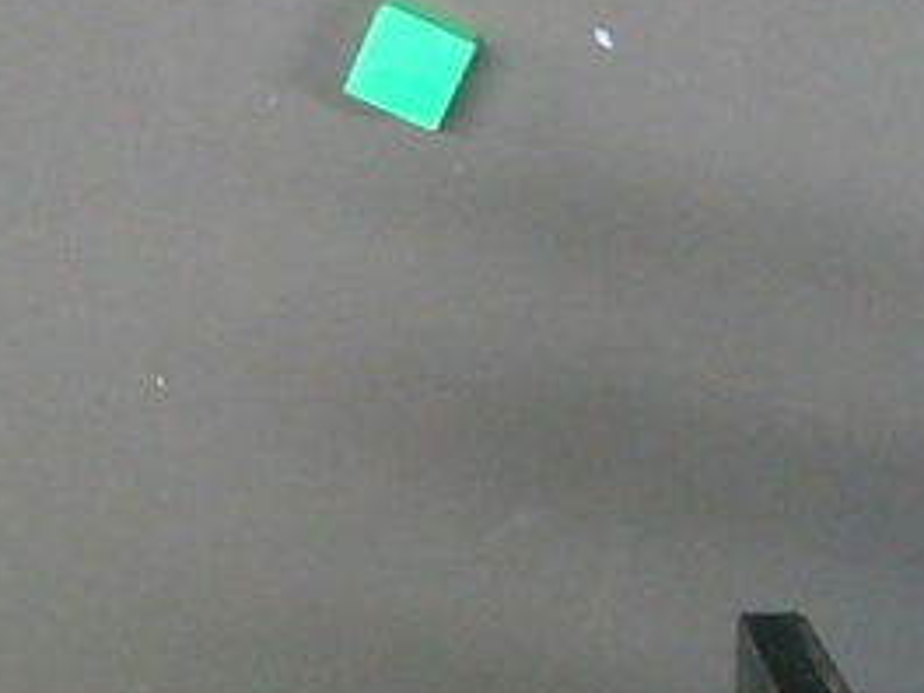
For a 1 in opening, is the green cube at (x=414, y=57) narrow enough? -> No.
